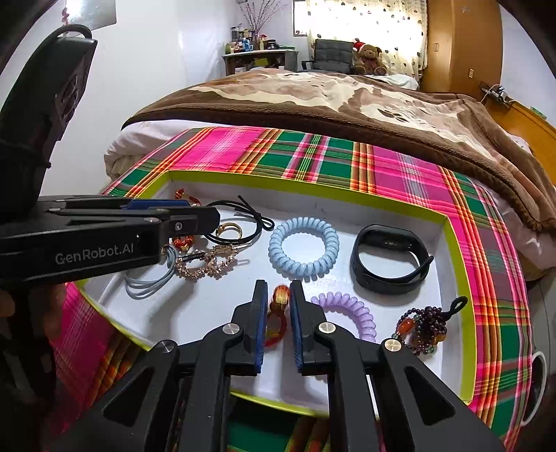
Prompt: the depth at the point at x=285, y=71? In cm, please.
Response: 138.1 centimetres

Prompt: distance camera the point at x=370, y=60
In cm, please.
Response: 153.0 centimetres

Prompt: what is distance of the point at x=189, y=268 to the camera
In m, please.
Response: 0.154 metres

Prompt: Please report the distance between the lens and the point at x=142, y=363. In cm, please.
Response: 5.2 centimetres

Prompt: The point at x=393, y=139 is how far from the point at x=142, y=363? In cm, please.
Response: 48.4 centimetres

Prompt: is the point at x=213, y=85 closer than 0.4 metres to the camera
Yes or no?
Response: no

